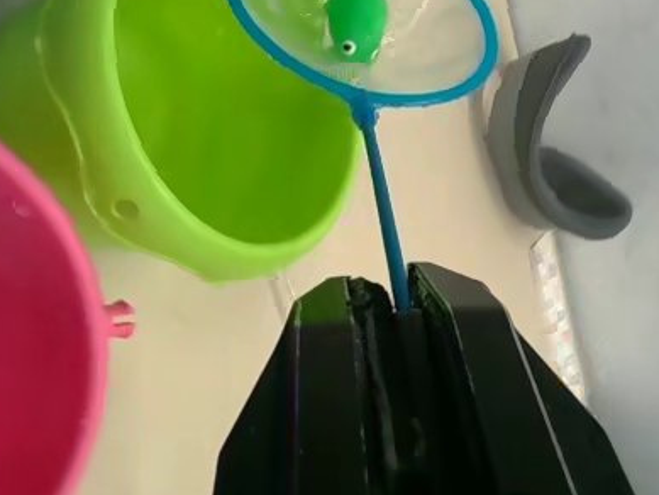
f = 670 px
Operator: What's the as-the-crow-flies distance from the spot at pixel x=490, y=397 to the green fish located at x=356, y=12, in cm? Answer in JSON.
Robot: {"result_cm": 13.0}
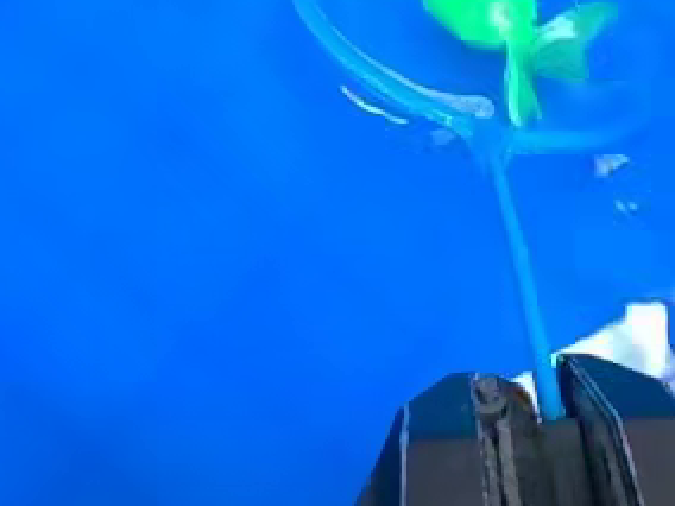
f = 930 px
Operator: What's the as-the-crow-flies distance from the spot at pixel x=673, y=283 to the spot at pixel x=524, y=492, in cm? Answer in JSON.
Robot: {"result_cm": 11.1}
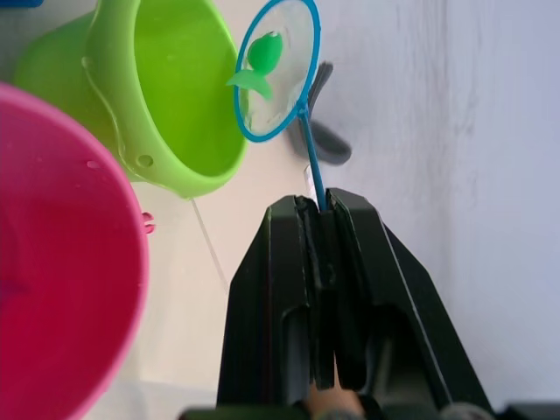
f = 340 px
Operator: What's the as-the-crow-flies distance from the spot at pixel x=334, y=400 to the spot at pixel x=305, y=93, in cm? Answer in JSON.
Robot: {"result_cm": 12.1}
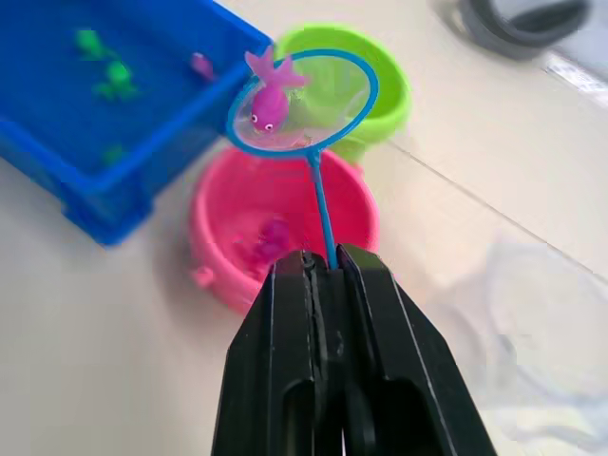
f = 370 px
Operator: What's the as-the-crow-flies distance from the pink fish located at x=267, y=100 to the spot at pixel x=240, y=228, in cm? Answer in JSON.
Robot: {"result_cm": 11.5}
